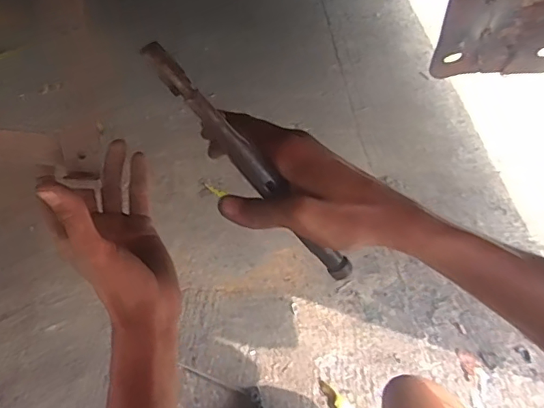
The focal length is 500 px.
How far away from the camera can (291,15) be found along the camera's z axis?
217.1 centimetres

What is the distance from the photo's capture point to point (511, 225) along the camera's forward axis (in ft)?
4.182

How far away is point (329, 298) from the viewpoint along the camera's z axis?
112.0cm

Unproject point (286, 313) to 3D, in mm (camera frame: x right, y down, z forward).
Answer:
(19, 227, 1090)

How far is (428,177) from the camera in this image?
1.403m

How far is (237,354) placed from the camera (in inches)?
39.93

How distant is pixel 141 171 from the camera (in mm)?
387

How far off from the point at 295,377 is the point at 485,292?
681 mm

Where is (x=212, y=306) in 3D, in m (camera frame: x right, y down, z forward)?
(-0.138, 0.216, 1.086)

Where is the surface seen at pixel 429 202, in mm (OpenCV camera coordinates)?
(381, -12, 1343)

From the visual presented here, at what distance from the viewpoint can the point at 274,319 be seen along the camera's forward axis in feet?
3.548

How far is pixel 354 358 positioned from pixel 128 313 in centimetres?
76.3

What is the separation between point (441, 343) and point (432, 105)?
0.820 metres

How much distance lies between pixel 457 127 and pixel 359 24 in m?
0.704

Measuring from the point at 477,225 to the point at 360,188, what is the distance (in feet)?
3.333

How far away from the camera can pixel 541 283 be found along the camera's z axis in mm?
360

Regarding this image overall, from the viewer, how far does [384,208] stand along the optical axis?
1.133 feet

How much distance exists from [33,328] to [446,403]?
793 mm
